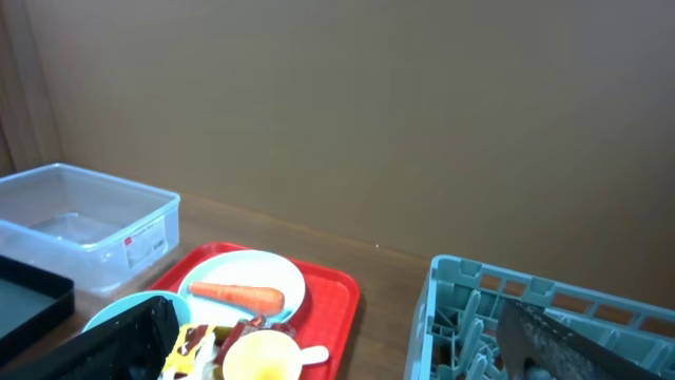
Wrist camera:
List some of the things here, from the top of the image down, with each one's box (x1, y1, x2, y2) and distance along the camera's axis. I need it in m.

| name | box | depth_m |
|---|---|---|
| clear plastic container | [0, 164, 180, 296] | 0.646 |
| red tray | [150, 242, 361, 380] | 0.507 |
| white plate | [178, 250, 306, 326] | 0.576 |
| light blue dish rack | [404, 255, 675, 380] | 0.515 |
| black tray | [0, 255, 75, 366] | 0.477 |
| orange carrot | [189, 282, 285, 316] | 0.471 |
| yellow cup | [223, 330, 303, 380] | 0.362 |

